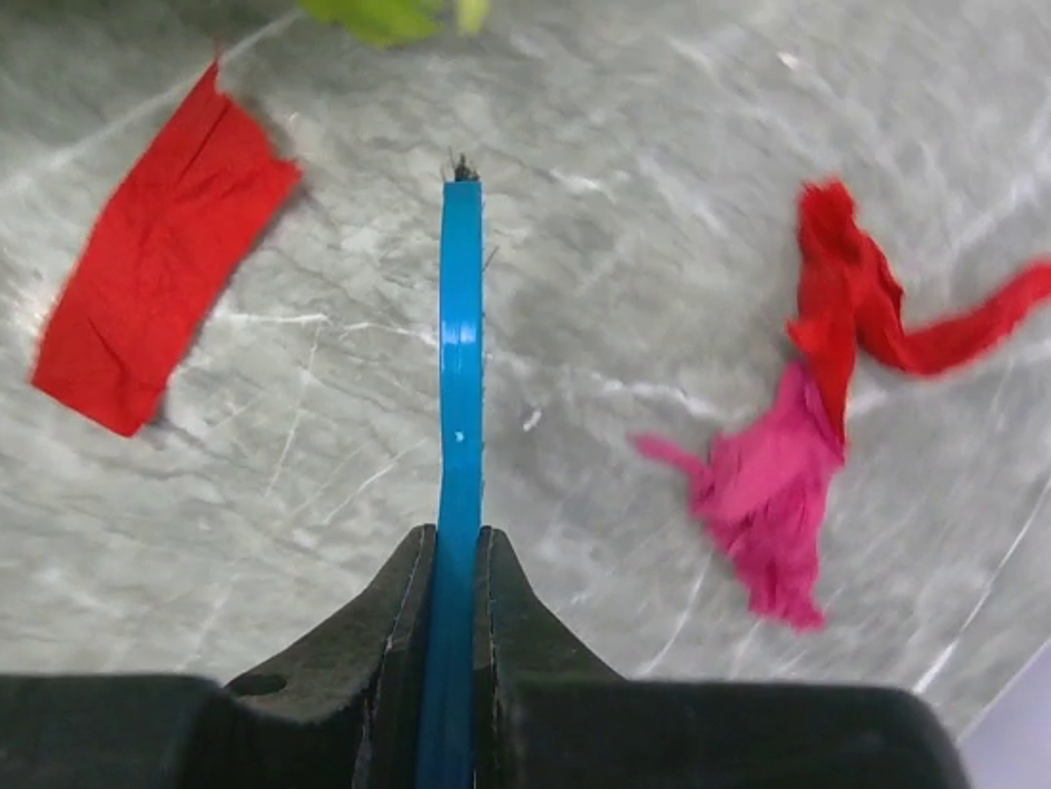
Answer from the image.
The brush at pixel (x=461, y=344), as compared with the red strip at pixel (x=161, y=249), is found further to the right in the image.
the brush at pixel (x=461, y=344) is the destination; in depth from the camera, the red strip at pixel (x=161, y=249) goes closer
